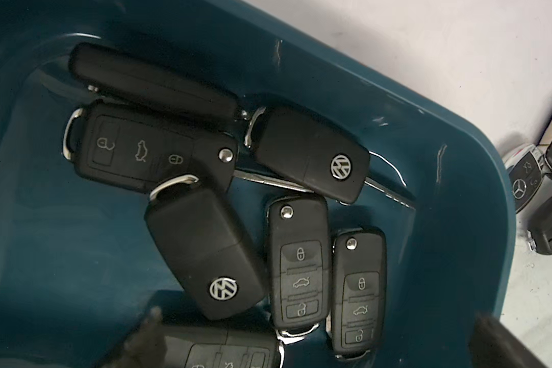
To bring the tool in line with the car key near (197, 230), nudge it left.
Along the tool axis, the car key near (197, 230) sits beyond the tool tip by 4.6 centimeters.
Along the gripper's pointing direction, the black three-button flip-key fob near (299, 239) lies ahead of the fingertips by 6.5 centimeters.
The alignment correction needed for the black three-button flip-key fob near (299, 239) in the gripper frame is 0.5 centimeters to the left and 3.0 centimeters down.
